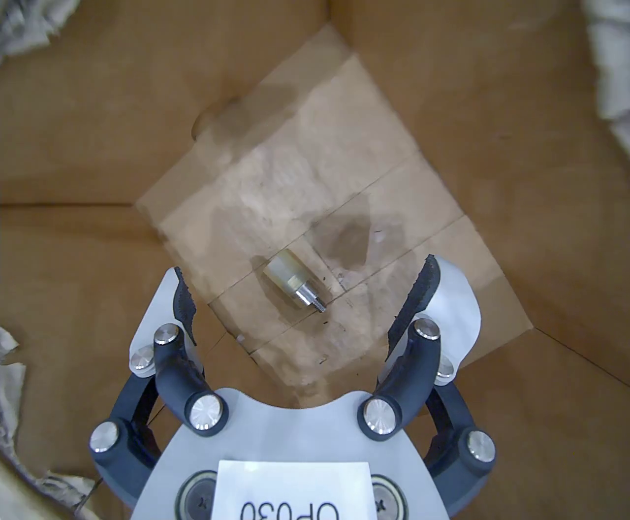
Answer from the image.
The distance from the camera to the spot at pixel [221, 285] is 62.8 centimetres.
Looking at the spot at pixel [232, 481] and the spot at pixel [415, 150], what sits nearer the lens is the spot at pixel [232, 481].
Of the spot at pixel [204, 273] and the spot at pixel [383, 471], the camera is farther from the spot at pixel [204, 273].
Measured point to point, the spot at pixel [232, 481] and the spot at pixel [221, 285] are 54.6 centimetres apart.
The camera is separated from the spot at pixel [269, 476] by 11.7 centimetres.
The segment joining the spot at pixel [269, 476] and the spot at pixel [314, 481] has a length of 2.3 centimetres.
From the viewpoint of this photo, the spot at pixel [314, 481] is 11.6 centimetres away.
